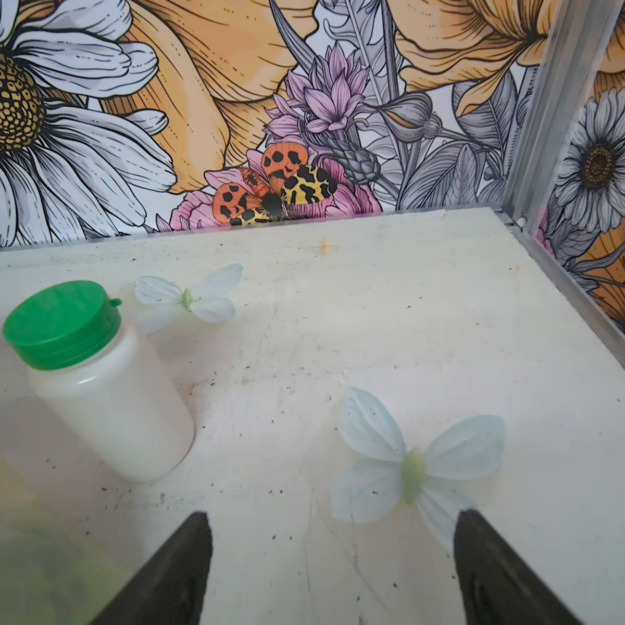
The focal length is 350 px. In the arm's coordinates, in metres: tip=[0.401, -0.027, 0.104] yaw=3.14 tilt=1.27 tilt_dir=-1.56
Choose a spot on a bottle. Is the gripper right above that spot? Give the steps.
Bottle: at (107, 395)
Spot straight below the gripper: (340, 611)
Gap right in the image ≈ -0.101 m
Gap up in the image ≈ 0.064 m
Image right, in the arm's axes = (cos(yaw), sin(yaw)) = (cos(3.14), sin(3.14)) = (-1.000, 0.002)
Image up, in the arm's axes = (-sin(yaw), cos(yaw)) = (-0.002, -1.000)
Move = gap right · image right + gap up · image up = -0.101 · (-1.000, 0.002) + 0.064 · (-0.002, -1.000) = (0.101, -0.064) m
Target = tip + move = (0.401, -0.027) + (0.101, -0.064) = (0.502, -0.091) m
Length of the move = √(0.101² + (-0.064)²) = 0.120 m
Lined up (within 0.02 m)? 0.120 ≥ 0.02, so no
